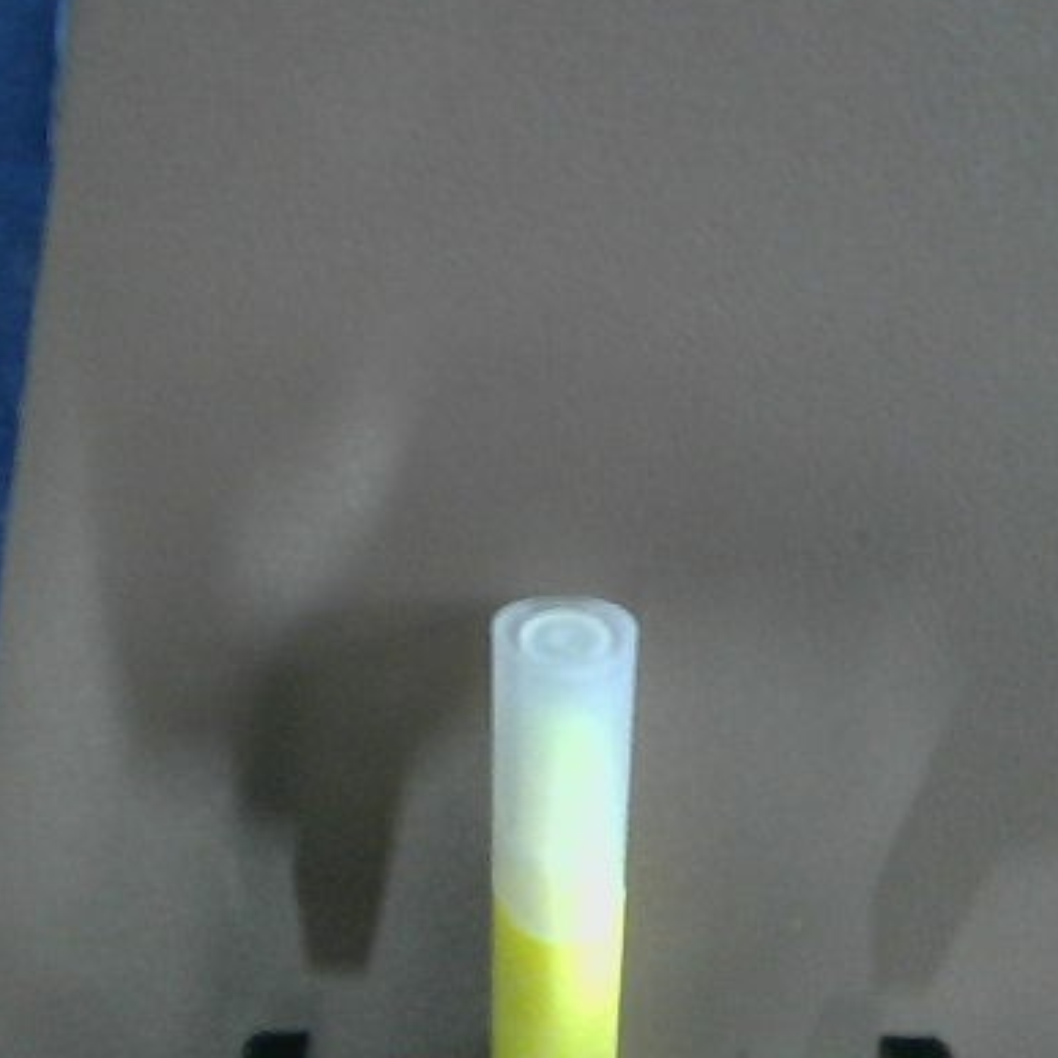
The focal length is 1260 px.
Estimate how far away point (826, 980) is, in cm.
16.1
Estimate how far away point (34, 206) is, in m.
0.13
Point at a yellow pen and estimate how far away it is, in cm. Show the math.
Location: (561, 843)
Edges: (493, 828), (627, 828)
Size in pixels = 627 - 493 = 134 px
Actual size ≈ 1.5 cm
Depth = focal length · actual size / size in pixels = 1260 · 1.5 / 134 = 14.1 cm
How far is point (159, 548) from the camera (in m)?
0.14
